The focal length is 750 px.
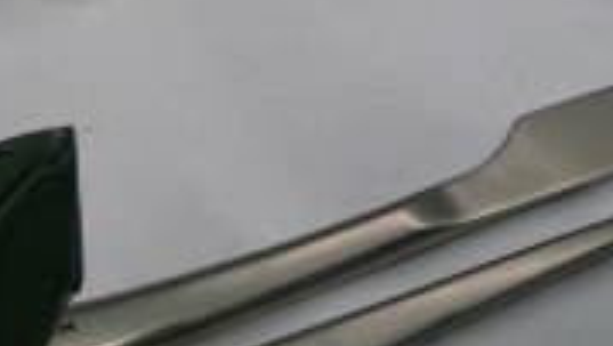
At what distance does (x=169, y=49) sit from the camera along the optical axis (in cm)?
19.0

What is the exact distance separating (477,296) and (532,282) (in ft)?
0.035

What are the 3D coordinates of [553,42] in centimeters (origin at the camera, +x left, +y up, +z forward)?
(-6.1, 3.2, 18.2)

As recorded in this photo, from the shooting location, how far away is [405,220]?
150 mm

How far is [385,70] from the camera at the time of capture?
0.592 ft

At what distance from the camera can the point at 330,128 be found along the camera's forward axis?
17.1cm

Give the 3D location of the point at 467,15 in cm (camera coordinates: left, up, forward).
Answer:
(-4.2, 4.1, 19.0)

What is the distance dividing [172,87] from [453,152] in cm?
7.0

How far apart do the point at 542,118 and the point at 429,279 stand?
1.81 inches

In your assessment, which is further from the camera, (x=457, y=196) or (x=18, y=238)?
(x=457, y=196)

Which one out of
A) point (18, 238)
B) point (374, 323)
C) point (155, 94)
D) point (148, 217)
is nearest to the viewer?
point (18, 238)

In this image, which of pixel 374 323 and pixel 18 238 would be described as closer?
pixel 18 238

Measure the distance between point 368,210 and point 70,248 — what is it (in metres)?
0.079

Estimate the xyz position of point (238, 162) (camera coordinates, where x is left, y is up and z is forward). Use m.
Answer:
(0.015, 0.003, 0.167)

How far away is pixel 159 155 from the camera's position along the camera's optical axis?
170 mm

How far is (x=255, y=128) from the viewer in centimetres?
17.2

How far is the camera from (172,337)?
142 millimetres

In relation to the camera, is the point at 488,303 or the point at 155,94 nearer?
the point at 488,303

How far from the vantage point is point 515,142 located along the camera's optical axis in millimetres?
160

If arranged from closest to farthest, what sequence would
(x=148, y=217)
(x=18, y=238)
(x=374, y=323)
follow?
(x=18, y=238) < (x=374, y=323) < (x=148, y=217)

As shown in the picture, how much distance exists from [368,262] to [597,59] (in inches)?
3.10

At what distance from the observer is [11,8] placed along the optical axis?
8.07 inches

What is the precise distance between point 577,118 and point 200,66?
3.55 inches
